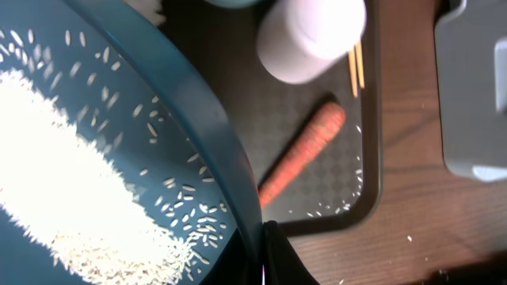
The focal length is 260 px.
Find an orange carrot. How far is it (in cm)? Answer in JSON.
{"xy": [322, 127], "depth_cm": 23.6}
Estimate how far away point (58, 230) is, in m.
0.138
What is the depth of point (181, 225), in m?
0.122
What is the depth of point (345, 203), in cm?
27.8
